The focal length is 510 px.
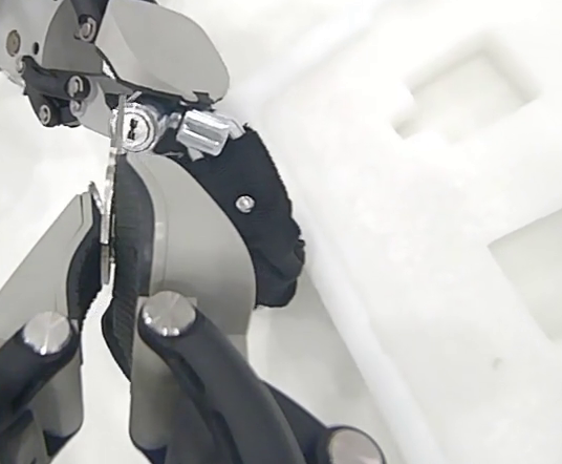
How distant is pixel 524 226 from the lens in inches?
10.30

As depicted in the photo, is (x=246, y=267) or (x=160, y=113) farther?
(x=160, y=113)

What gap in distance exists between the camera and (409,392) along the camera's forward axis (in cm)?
26.3

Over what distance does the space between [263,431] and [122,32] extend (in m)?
0.14

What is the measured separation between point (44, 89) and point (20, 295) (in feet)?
0.47

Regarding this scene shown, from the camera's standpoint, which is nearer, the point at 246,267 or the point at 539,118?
the point at 246,267

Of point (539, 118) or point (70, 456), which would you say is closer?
point (539, 118)

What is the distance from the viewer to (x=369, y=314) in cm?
26.9

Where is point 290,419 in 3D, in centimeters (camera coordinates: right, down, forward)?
(0.1, 3.0, 8.5)

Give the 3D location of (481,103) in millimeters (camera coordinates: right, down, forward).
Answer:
(95, -63, 274)

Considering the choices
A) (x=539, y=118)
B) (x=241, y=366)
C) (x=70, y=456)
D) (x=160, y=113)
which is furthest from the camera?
(x=70, y=456)

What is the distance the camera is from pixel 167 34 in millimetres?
181

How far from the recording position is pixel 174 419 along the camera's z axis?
0.294 feet

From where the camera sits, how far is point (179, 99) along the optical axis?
0.571 feet

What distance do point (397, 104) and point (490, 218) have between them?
0.07m

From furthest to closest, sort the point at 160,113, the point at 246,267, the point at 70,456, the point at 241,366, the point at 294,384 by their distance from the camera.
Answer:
the point at 70,456
the point at 294,384
the point at 160,113
the point at 246,267
the point at 241,366

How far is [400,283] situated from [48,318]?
0.693 ft

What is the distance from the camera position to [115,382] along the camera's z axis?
1.123ft

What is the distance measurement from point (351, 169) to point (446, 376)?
0.350 ft

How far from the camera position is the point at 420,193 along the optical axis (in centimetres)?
27.2

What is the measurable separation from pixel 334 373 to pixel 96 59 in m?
0.21

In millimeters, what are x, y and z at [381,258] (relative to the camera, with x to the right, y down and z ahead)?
(46, 13, 272)

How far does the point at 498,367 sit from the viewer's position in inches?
10.17
